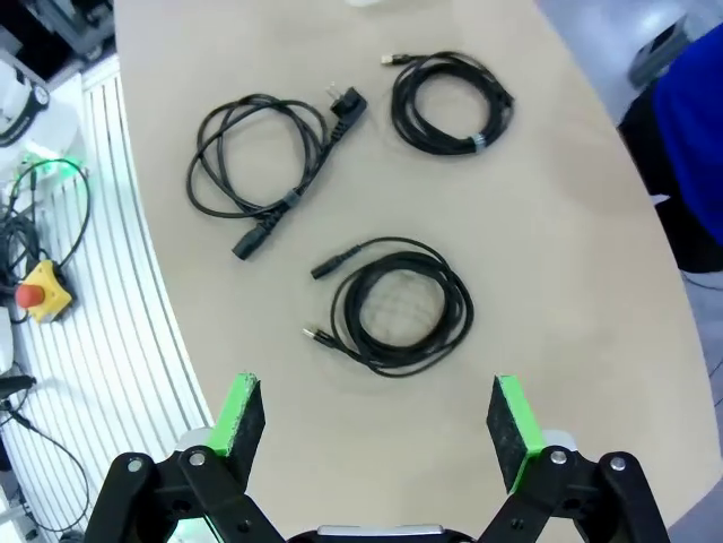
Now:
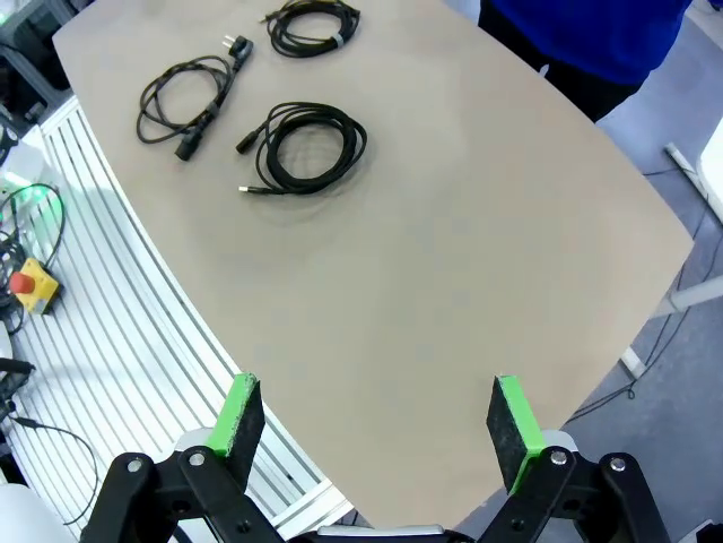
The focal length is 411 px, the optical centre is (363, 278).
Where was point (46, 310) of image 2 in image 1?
[55, 318]
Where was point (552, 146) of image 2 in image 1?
[653, 366]
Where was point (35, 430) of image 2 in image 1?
[29, 431]
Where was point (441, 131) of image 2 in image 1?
[555, 323]
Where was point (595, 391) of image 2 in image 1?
hidden
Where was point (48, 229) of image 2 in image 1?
[69, 217]
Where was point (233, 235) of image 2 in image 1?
[284, 382]
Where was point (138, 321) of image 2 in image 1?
[155, 374]
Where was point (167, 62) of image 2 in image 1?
[246, 82]
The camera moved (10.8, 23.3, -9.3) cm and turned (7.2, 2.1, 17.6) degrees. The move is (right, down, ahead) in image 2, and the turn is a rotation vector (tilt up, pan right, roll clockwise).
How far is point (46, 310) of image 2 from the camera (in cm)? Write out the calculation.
In image 1: (55, 318)
Lens distortion: too large to triangulate
Depth ≈ 62.0 cm
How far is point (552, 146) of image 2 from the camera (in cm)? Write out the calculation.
In image 1: (653, 366)
Lens distortion: too large to triangulate
Depth ≈ 51.1 cm
